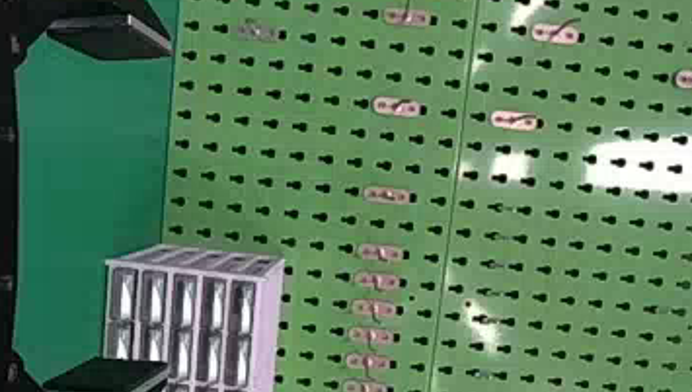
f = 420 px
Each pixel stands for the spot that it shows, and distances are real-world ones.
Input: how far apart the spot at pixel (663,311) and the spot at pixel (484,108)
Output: around 0.48 m
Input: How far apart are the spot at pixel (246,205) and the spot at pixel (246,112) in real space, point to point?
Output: around 0.16 m
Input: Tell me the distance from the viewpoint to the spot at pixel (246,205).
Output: around 0.74 m
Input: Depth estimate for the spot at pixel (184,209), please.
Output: around 0.75 m
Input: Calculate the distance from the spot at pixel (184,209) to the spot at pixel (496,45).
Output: around 0.60 m
